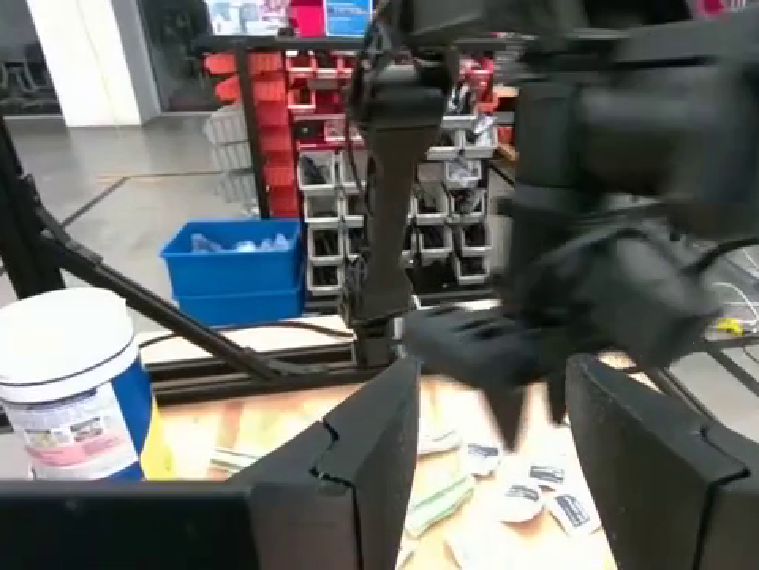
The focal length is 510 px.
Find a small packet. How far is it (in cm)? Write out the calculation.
Pixel: (574, 513)
Opposite edges: (561, 493), (588, 533)
Apparent size = sqrt((588 - 561)^2 + (533 - 493)^2) = 48 px
Real size: about 4.4 cm
Distance from the camera = focal length * real size / apparent size = 510 * 4.4 / 48 = 46.8 cm
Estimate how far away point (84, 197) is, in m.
3.616
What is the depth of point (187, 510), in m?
0.035
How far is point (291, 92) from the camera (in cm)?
205.3
